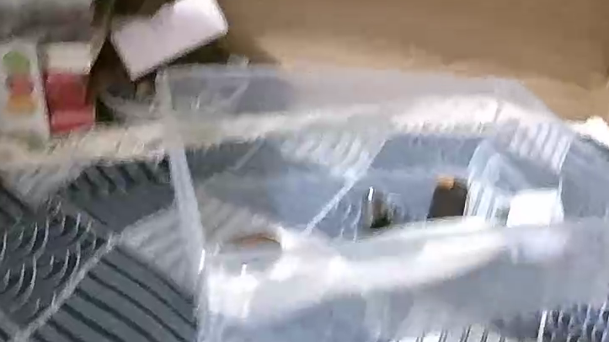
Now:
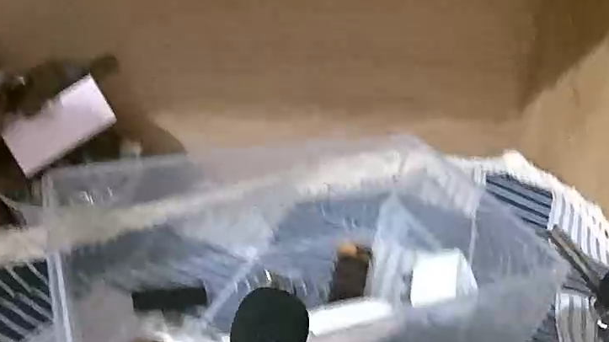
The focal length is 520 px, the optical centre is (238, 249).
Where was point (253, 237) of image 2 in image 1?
[353, 161]
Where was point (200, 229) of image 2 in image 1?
[302, 147]
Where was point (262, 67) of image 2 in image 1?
[366, 3]
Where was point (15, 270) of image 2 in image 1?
[113, 168]
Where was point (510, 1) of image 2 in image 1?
out of view
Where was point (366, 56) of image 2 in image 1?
[466, 5]
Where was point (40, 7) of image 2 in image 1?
out of view
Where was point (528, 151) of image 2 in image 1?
out of view
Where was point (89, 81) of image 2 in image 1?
out of view
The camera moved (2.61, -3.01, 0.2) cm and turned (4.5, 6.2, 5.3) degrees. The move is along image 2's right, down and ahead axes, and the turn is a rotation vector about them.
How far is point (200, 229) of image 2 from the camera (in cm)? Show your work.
Same point in image 1: (302, 147)
Lens distortion: small
Without the rotation = (302, 147) rotated by (-4.5, -6.2, -5.3) degrees = (237, 187)
Disparity in y = 187 − 229 = -42 px
Pixels from centre = 187 − 249 = -62 px
Depth = (focal length × move down − pixels from centre × move ahead) / disparity = (520 × (-3.01) − (-62) × 0.2) / (-42) = (-1565.2 − (-12.4)) / (-42) = -1552.8 / (-42) = 37.0 cm
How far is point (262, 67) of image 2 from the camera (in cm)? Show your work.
Same point in image 1: (366, 3)
Lens distortion: too large to triangulate
Depth by eye ≈ 40.7 cm
